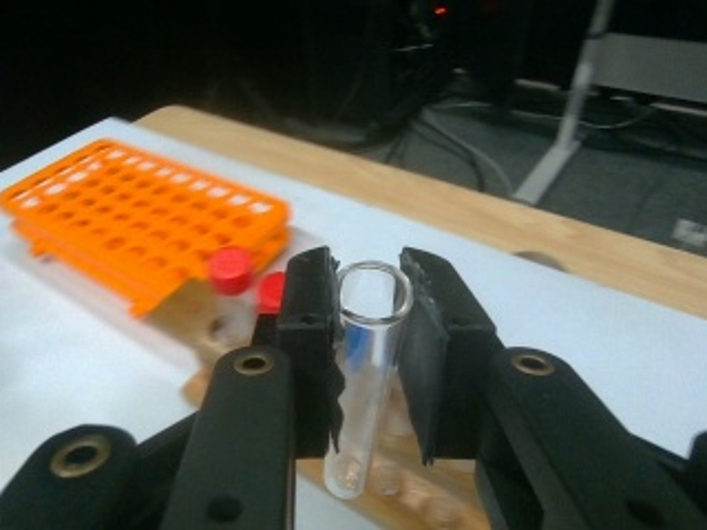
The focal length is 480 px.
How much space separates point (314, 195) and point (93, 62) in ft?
3.676

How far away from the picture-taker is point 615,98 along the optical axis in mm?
1933

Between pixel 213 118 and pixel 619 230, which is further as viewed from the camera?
pixel 619 230

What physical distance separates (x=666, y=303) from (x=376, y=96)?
4.511 feet

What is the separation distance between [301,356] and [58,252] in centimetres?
39.1

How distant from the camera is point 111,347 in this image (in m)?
0.332

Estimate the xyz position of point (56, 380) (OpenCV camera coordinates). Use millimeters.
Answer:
(-203, 79, 312)

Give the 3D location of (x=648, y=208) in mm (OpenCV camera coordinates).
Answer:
(857, -165, 1461)

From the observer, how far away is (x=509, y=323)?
1.124 feet

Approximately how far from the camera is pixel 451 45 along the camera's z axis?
78.50 inches

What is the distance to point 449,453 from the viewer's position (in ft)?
0.254

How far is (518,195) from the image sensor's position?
1.487 m

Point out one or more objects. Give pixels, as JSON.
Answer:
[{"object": "uncapped glass tube", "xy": [370, 365]}]

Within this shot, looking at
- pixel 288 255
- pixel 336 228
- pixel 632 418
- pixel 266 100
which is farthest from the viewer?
pixel 266 100

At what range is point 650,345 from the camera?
0.327 m

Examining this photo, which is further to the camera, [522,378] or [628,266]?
[628,266]

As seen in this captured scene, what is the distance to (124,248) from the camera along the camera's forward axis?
338 mm

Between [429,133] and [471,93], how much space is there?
369mm
